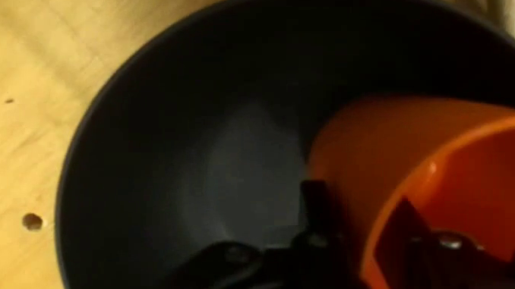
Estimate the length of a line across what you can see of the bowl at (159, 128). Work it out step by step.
Real span: about 13.6 cm
Edges: (56, 208), (484, 23)
Apparent span = sqrt((484 - 56)^2 + (208 - 23)^2) = 466 px
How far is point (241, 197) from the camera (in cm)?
23.8
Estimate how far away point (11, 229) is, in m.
0.256
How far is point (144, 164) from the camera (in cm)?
21.0
